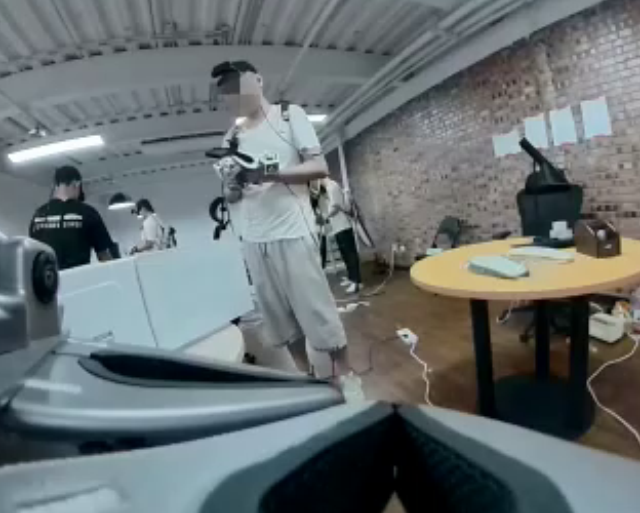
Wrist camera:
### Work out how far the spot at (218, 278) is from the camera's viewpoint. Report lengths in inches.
37.8 inches, roughly.

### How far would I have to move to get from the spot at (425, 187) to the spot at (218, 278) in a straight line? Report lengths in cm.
Around 339.9 centimeters.

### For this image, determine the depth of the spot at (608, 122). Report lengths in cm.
151.2 centimeters or so.

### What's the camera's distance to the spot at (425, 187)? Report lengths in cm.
That's 376.8 centimeters.

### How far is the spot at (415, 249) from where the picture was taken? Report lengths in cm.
About 425.7 centimeters from the camera.

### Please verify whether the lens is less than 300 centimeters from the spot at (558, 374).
Yes

